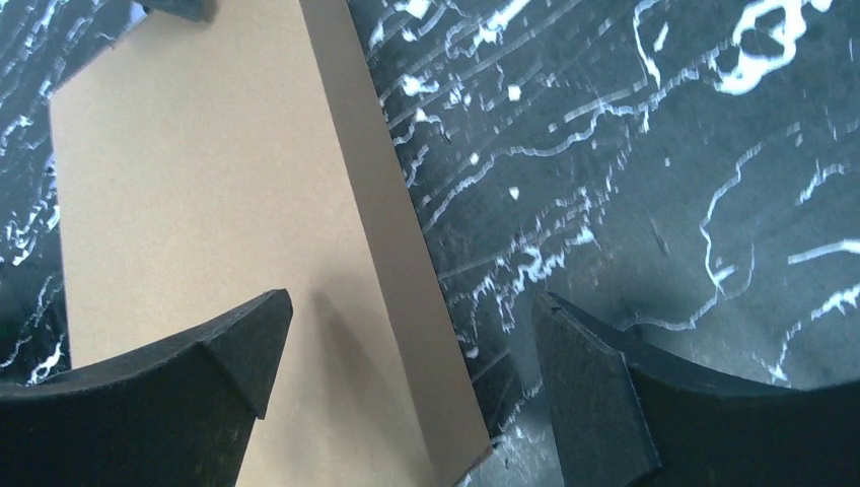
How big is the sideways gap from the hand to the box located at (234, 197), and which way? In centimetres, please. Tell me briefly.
7.5 centimeters left, more or less.
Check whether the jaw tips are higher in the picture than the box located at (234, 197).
No.
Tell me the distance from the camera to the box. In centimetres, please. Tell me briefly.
About 18.6 centimeters from the camera.
